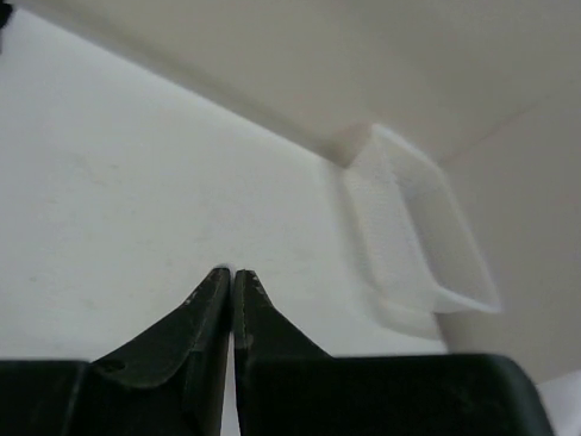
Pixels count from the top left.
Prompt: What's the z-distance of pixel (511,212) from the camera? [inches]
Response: Roughly 35.0 in from the viewpoint.

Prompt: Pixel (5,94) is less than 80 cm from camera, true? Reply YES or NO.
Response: YES

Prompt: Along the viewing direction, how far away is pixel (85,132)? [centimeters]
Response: Roughly 50.5 cm from the viewpoint.

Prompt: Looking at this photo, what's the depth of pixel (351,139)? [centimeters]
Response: Around 90.8 cm.

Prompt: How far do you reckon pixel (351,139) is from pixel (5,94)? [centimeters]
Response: Estimated: 61.1 cm.

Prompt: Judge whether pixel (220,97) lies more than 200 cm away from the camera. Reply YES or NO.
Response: NO

